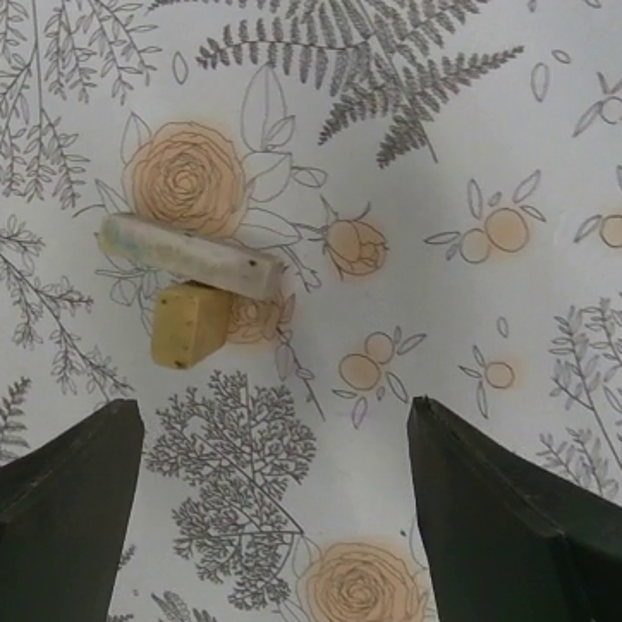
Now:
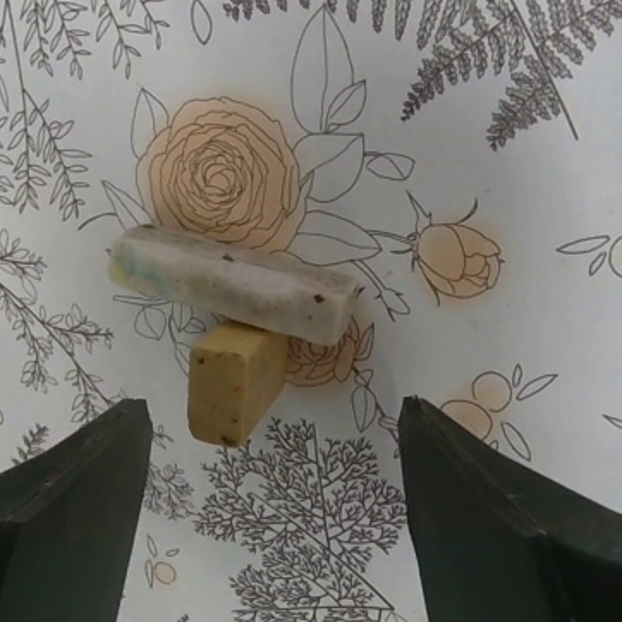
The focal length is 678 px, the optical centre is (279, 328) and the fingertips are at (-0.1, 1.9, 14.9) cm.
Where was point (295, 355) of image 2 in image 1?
[235, 318]
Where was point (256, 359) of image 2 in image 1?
[204, 306]
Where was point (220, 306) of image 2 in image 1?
[180, 267]
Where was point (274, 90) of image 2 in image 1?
[229, 119]
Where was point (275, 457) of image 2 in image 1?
[215, 403]
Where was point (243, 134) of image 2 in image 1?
[205, 150]
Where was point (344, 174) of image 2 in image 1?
[276, 181]
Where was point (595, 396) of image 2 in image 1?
[452, 351]
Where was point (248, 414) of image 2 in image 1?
[196, 347]
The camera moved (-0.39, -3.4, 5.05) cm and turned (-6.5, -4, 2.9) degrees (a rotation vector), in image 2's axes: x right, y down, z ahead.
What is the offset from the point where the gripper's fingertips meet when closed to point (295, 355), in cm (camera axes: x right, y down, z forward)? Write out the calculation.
Match in image 1: (235, 318)
Lens distortion: small
Without the rotation = (235, 318) rotated by (6.5, 4, -2.9) degrees = (280, 242)
Parallax in y = 242 - 355 = -113 px
Pixels from centre = 242 - 328 = -86 px
Depth = (focal length * move down - pixels from centre * move ahead) / parallax = (678 * (-3.4) - (-86) * 5.05) / (-113) = (-2305.2 - (-434.3)) / (-113) = -1870.9 / (-113) = 16.6 cm
Right of the camera = (x - centre x) * depth / focal length = (295 - 279) * 16.6 / 678 = 0.4 cm
Down from the camera = (y - centre y) * depth / focal length = (355 - 328) * 16.6 / 678 = 0.7 cm
From the fingertips = (right, down, depth) - fingertips = (0.4, 0.7, 16.6) - (-0.1, 1.9, 14.9) = (0.5, -1.2, 1.7) cm
Would the fingertips close on that exact spot? no
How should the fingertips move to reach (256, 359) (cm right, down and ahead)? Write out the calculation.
Match in image 1: (204, 306)
Lens distortion: small
Without the rotation = (204, 306) rotated by (6.5, 4, -2.9) degrees = (248, 231)
Parallax in y = 231 - 359 = -128 px
Pixels from centre = 231 - 328 = -97 px
Depth = (focal length * move down - pixels from centre * move ahead) / parallax = (678 * (-3.4) - (-97) * 5.05) / (-128) = (-2305.2 - (-489.85)) / (-128) = -1815.35 / (-128) = 14.2 cm
Right of the camera = (x - centre x) * depth / focal length = (256 - 279) * 14.2 / 678 = -0.5 cm
Down from the camera = (y - centre y) * depth / focal length = (359 - 328) * 14.2 / 678 = 0.6 cm
From the fingertips = (right, down, depth) - fingertips = (-0.5, 0.6, 14.2) - (-0.1, 1.9, 14.9) = (-0.4, -1.3, -0.7) cm
Would the fingertips close on that exact spot? maybe
